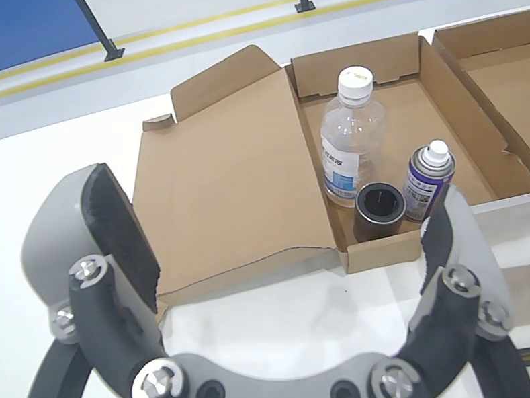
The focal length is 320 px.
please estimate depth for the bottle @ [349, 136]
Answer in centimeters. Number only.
30.5

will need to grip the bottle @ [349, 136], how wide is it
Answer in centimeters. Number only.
5.9

